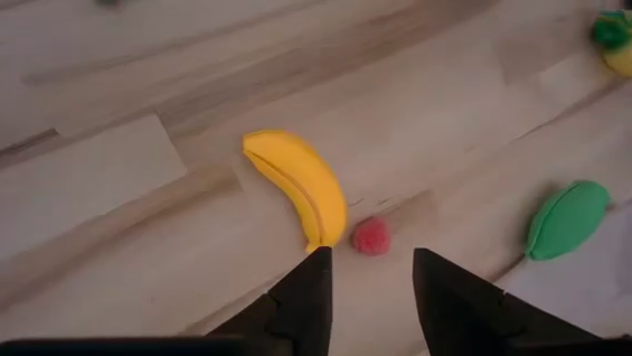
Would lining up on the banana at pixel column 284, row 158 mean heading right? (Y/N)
N
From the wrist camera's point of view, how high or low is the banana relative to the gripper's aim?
Up 0.6 centimetres
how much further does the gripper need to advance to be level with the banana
12.6 centimetres
